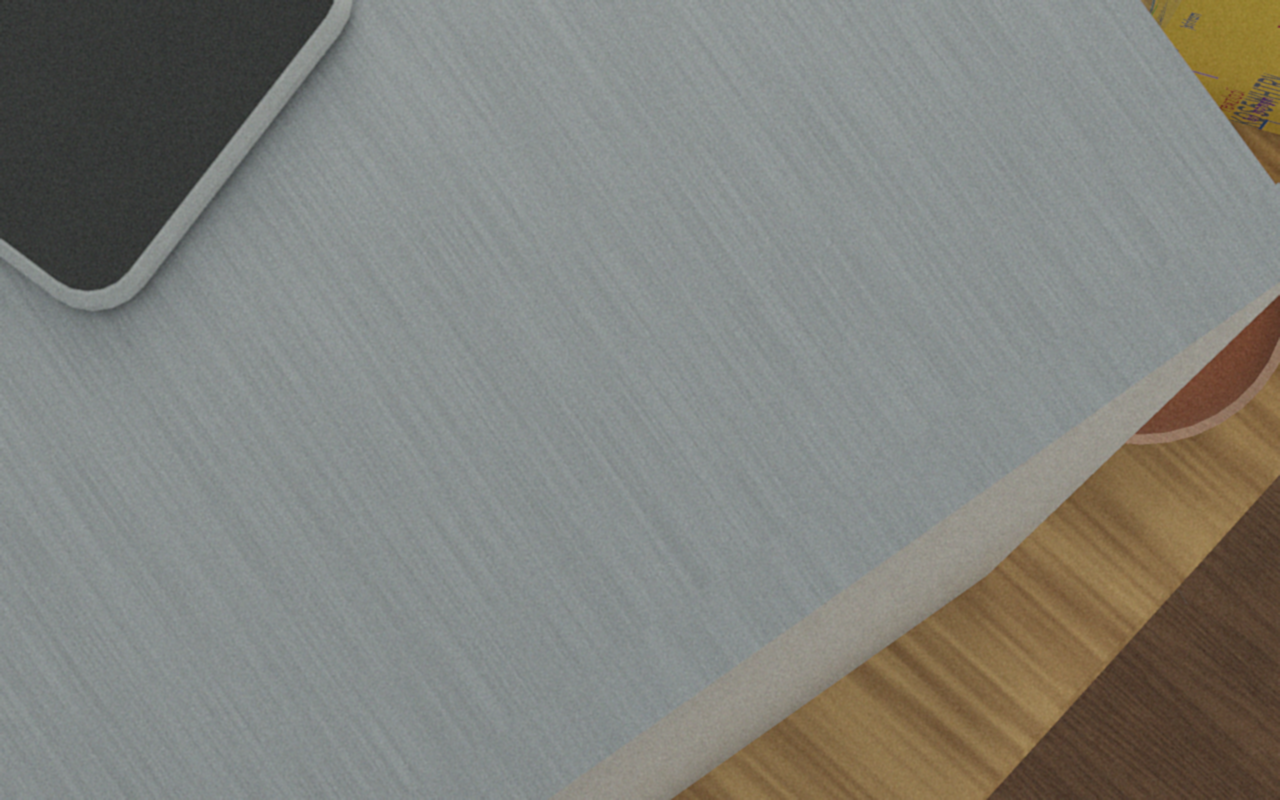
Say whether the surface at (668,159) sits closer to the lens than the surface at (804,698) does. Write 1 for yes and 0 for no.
1
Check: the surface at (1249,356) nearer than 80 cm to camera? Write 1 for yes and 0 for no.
0
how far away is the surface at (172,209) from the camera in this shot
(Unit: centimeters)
roughly 64 cm
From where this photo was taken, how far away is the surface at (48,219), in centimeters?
roughly 64 cm
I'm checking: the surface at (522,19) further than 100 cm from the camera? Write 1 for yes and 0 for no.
0
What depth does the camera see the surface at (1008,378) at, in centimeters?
roughly 65 cm
